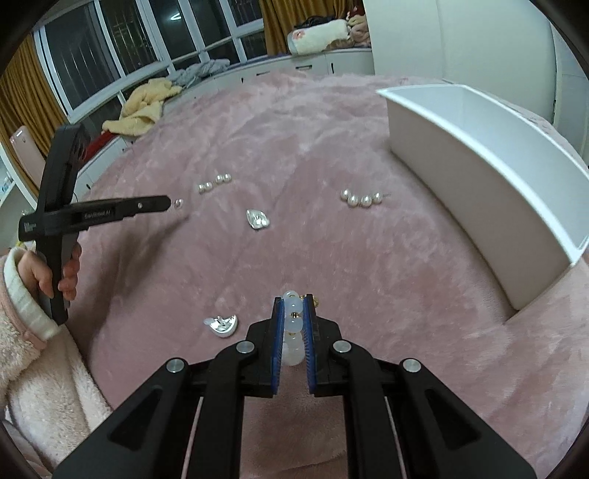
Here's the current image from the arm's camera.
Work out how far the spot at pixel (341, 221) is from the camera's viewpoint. I'd say 0.228 metres.
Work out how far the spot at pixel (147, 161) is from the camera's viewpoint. I'd say 0.518 metres.
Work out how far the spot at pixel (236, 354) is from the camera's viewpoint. I'd say 0.068 metres.
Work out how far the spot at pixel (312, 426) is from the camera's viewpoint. I'd say 0.129 metres.
